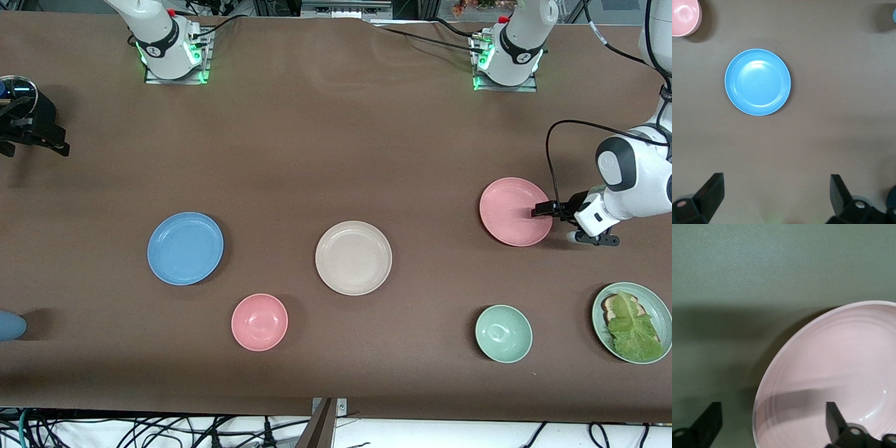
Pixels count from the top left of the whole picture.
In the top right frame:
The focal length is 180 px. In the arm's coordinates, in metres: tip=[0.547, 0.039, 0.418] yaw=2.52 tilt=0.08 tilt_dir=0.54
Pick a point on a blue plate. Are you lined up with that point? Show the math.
Blue plate: pixel (757, 81)
Spot straight below the gripper: (790, 106)
Error right in the picture ≈ -0.100 m
Error up in the picture ≈ 0.081 m
Picture right, in the arm's axes = (cos(yaw), sin(yaw)) = (cos(2.52), sin(2.52)) = (-0.813, 0.582)
Picture up, in the arm's axes = (-sin(yaw), cos(yaw)) = (-0.582, -0.813)
Move = error right × picture right + error up × picture up = -0.100 × (-0.813, 0.582) + 0.081 × (-0.582, -0.813) = (0.034, -0.124) m
Target = tip + move = (0.547, 0.039) + (0.034, -0.124) = (0.581, -0.085) m
Length of the move = √(0.034² + (-0.124)²) = 0.129 m
Lined up (within 0.02 m)? 0.129 ≥ 0.02, so no
